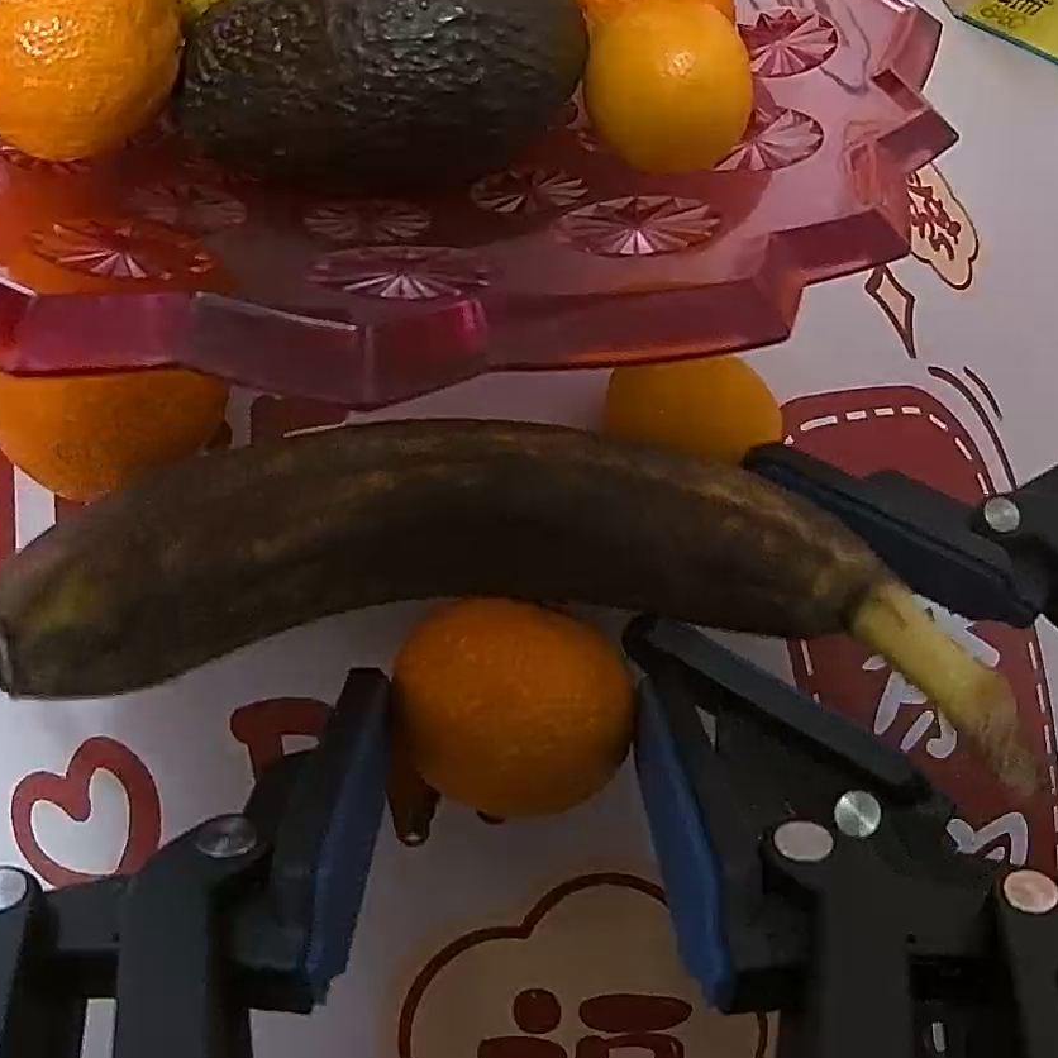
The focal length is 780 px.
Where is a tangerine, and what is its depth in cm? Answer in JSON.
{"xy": [515, 710], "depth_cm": 10.9}
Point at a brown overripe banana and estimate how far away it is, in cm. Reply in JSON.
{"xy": [408, 546], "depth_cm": 10.8}
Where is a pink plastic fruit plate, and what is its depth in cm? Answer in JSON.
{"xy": [382, 311], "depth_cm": 8.5}
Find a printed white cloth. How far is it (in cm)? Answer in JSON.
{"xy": [597, 1045], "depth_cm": 13.0}
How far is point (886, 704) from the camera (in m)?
0.169
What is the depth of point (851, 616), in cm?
11.1
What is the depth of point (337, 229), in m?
0.129
